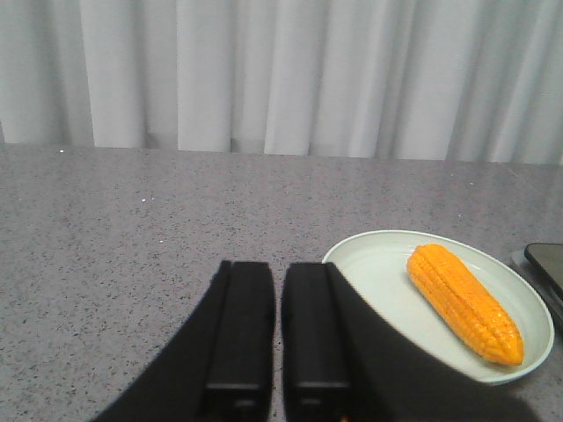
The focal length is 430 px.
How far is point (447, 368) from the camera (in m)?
0.068
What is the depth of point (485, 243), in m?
0.519
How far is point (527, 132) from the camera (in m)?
0.742
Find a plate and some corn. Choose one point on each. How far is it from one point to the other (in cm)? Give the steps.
Plate: at (370, 258), depth: about 45.9 cm
Corn: at (462, 301), depth: about 35.9 cm
Gap in the image plane: about 5.8 cm
Depth gap = 45.9 - 35.9 = 10.0 cm
Straight-line distance = sqrt(gap in the image plane^2 + depth gap^2) = sqrt(5.8^2 + 10.0^2) = 11.6 cm
